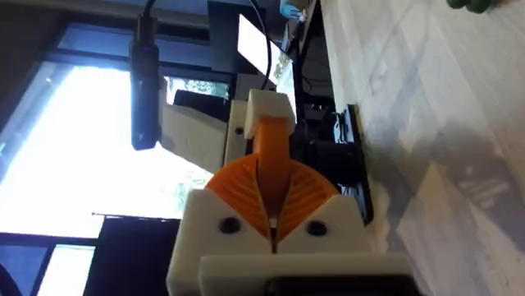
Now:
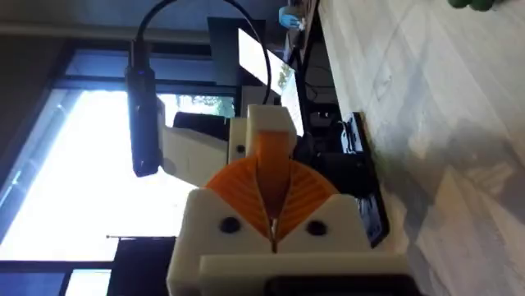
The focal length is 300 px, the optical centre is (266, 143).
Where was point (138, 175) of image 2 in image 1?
[135, 148]
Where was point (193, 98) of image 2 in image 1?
[186, 82]
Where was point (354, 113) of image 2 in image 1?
[349, 105]
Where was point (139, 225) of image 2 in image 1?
[125, 205]
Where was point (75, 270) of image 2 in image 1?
[58, 246]
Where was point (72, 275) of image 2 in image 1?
[55, 250]
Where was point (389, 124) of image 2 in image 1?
[381, 117]
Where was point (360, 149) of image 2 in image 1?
[351, 139]
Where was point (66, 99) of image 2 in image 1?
[56, 73]
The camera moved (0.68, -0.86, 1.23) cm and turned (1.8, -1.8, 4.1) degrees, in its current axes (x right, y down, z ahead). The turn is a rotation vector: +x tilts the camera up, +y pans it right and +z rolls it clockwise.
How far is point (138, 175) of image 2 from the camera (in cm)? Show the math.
Same point in image 1: (135, 148)
Lens distortion: small
Without the rotation = (135, 148) rotated by (-1.8, 1.8, -4.1) degrees = (147, 166)
Disparity in x = 147 − 138 = 9 px, too small to triangulate
Depth by eye ≈ 33.8 cm
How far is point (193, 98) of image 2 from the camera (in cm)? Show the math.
Same point in image 1: (186, 82)
Lens distortion: small
Without the rotation = (186, 82) rotated by (-1.8, 1.8, -4.1) degrees = (193, 98)
Disparity in x = 193 − 193 = 0 px, too small to triangulate
Depth by eye ≈ 316.5 cm
